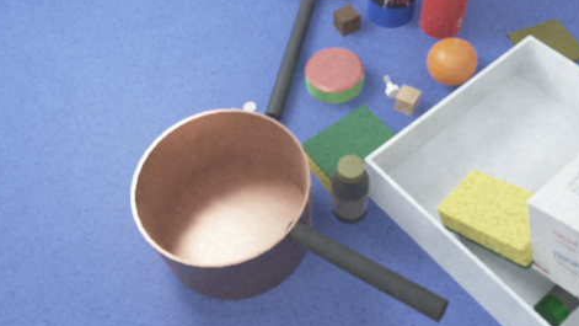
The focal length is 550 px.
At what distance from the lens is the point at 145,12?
933 mm

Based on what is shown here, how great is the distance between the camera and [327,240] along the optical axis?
551mm

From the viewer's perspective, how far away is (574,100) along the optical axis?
0.734 meters

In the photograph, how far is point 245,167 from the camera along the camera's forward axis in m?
0.743

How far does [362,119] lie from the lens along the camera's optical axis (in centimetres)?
72.6

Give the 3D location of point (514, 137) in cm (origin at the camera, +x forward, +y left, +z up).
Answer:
(73.6, -30.2, 3.5)

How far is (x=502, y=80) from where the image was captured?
0.770 meters

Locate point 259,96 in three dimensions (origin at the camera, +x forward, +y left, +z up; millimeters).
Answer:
(813, 44, 100)

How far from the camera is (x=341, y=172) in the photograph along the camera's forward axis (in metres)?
0.613

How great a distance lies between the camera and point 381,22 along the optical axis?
86.2 cm

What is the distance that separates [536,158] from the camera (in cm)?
71.7

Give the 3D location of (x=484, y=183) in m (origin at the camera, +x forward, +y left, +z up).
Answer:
(0.634, -0.225, -0.024)
